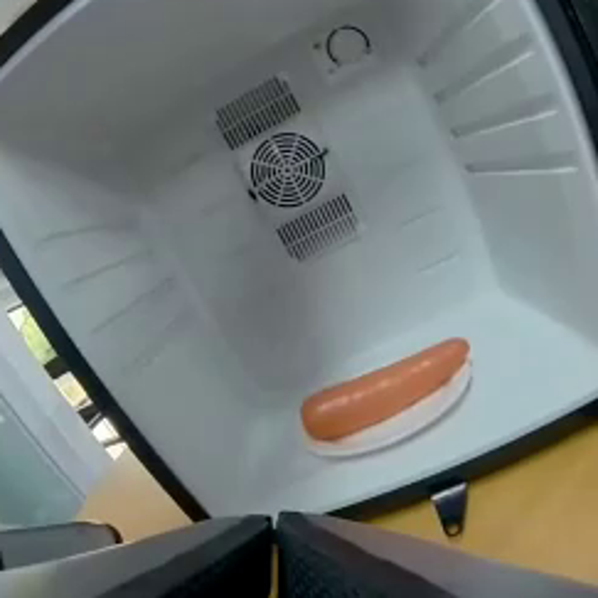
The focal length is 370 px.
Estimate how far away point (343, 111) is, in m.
0.359
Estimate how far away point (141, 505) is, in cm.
52.1
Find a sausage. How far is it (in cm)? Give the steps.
Pixel: (367, 399)
Edges: (303, 425), (465, 360)
Apparent span = √((465 - 303)² + (425 - 360)²) = 175 px
Actual span ≈ 16.3 cm
Distance from the camera = focal length × actual span / apparent span = 370 × 16.3 / 175 = 34.5 cm
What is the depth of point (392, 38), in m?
0.317
